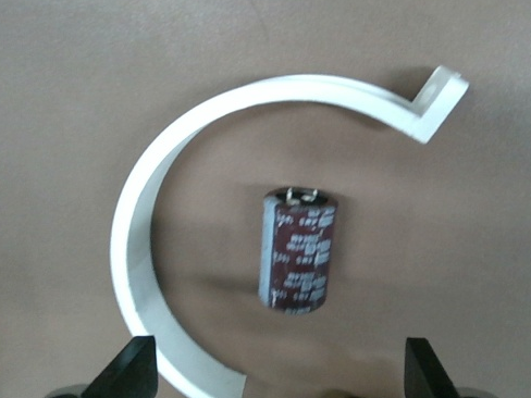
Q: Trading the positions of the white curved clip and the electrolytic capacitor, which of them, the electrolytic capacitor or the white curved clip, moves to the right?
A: The white curved clip.
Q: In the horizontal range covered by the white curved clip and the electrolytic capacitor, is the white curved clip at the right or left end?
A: Left.
